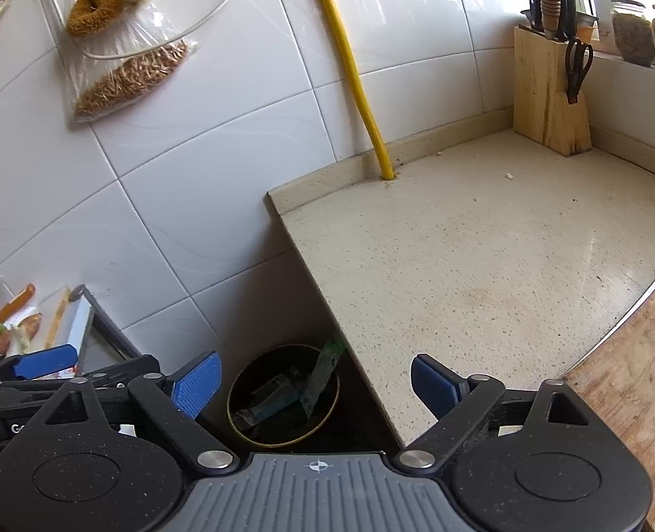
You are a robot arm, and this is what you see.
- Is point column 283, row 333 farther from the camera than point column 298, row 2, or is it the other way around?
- Point column 283, row 333.
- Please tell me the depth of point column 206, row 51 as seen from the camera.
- About 38.6 cm.
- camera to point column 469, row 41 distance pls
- About 47.6 cm.
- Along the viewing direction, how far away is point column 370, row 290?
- About 35.2 cm.
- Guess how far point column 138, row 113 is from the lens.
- About 39.7 cm.
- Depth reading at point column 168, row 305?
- About 57.1 cm.
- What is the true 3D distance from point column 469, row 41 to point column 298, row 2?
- About 31.0 cm.
